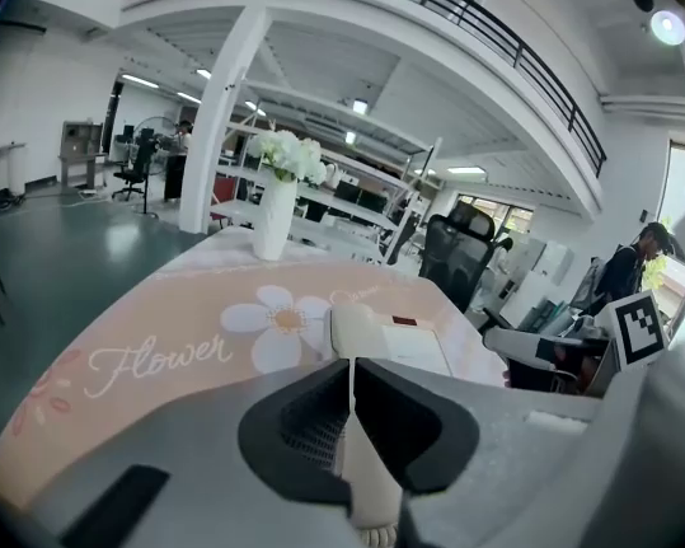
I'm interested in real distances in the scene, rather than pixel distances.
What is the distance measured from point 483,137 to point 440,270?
283.9 centimetres

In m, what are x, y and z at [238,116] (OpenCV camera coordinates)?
(-3.308, -4.789, 4.459)

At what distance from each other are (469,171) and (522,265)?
1981 mm

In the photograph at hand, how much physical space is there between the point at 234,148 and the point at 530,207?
822.9 centimetres

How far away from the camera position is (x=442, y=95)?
1.70 meters

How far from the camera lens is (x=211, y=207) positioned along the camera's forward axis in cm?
173.7

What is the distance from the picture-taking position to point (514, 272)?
2.67m

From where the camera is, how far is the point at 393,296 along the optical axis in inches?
17.86

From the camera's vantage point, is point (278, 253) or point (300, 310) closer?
point (300, 310)

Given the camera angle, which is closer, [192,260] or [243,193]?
[192,260]

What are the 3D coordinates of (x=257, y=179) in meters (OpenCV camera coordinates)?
(-0.851, -0.916, 1.691)

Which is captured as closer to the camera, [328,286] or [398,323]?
[398,323]

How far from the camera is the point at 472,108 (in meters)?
1.65

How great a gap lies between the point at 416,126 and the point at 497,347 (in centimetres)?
404.9

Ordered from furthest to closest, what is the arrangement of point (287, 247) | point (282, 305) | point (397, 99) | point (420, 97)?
point (397, 99) → point (420, 97) → point (287, 247) → point (282, 305)

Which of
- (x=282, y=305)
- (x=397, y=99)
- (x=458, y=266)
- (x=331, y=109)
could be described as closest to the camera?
(x=282, y=305)

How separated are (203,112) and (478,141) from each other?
3.75 m

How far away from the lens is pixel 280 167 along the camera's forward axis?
28.4 cm

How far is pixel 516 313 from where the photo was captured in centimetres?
236.9

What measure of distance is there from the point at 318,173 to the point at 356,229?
7.201 ft

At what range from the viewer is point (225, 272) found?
0.32 metres

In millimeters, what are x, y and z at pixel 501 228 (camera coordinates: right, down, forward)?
(3722, -1033, 3597)

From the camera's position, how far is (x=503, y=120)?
1.25 m
